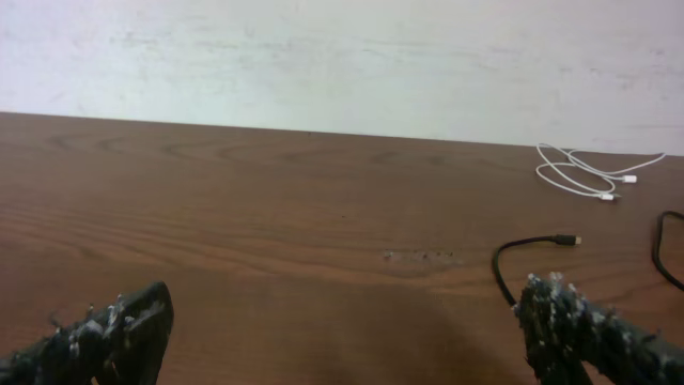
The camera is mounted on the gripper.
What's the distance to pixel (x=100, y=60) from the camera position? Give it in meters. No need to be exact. 0.59 meters
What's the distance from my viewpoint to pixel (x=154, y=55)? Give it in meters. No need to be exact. 0.58 meters
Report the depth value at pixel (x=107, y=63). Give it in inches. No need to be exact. 23 inches
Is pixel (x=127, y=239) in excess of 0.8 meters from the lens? No
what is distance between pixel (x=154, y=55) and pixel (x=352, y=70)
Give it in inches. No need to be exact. 13 inches
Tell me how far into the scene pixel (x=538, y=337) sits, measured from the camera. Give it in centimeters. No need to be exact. 8 centimeters
